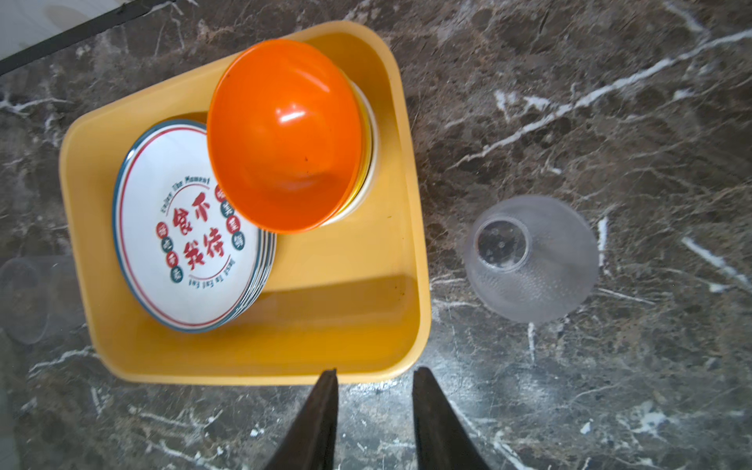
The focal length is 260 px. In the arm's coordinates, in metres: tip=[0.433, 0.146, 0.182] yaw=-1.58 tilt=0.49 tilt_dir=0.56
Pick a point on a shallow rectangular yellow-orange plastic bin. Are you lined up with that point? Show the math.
Shallow rectangular yellow-orange plastic bin: pixel (340, 312)
Spot straight below the gripper: (421, 278)
Error right in the image ≈ -0.082 m
Error up in the image ≈ -0.037 m
Image right, in the arm's axes = (cos(yaw), sin(yaw)) = (cos(-1.58), sin(-1.58)) = (-0.009, -1.000)
Image up, in the arm's axes = (-sin(yaw), cos(yaw)) = (1.000, -0.009)
Move = error right * image right + error up * image up = -0.082 * (-0.009, -1.000) + (-0.037) * (1.000, -0.009) = (-0.036, 0.082) m
New position = tip + move = (0.433, 0.146) + (-0.036, 0.082) = (0.397, 0.228) m
Distance to move = sqrt((-0.036)^2 + 0.082^2) = 0.090 m
Lined up (within 0.02 m)? 0.090 >= 0.02, so no
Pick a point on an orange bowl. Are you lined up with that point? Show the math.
Orange bowl: pixel (286, 120)
Spot straight below the gripper: (421, 278)
Error right in the image ≈ -0.091 m
Error up in the image ≈ 0.122 m
Image right, in the arm's axes = (cos(yaw), sin(yaw)) = (cos(-1.58), sin(-1.58)) = (-0.009, -1.000)
Image up, in the arm's axes = (-sin(yaw), cos(yaw)) = (1.000, -0.009)
Move = error right * image right + error up * image up = -0.091 * (-0.009, -1.000) + 0.122 * (1.000, -0.009) = (0.123, 0.090) m
New position = tip + move = (0.433, 0.146) + (0.123, 0.090) = (0.556, 0.236) m
Distance to move = sqrt(0.123^2 + 0.090^2) = 0.152 m
Lined up (within 0.02 m)? 0.152 >= 0.02, so no
